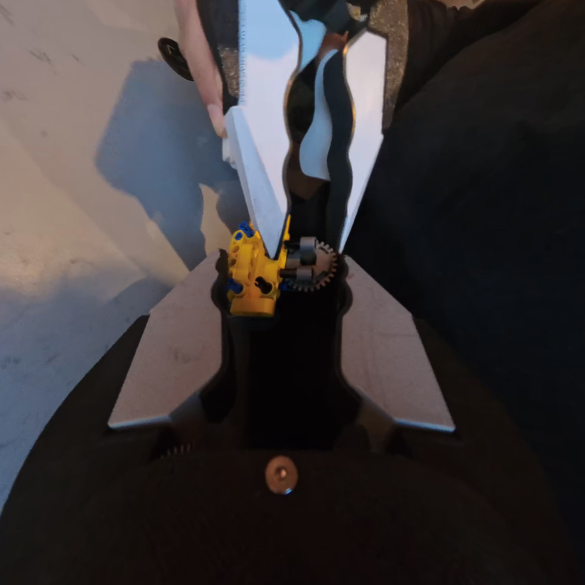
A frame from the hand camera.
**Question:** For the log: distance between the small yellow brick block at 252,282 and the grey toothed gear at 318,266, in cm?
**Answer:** Close to 3.3 centimetres.

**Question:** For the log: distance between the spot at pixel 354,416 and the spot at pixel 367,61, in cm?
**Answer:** Close to 14.6 centimetres.

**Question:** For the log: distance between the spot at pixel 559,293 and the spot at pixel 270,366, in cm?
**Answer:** Close to 13.5 centimetres.

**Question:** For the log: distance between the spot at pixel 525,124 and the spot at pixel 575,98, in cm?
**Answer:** Close to 1.7 centimetres.

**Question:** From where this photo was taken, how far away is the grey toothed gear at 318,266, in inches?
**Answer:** 5.4 inches from the camera.

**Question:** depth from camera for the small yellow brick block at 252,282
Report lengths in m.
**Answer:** It's roughly 0.134 metres from the lens.

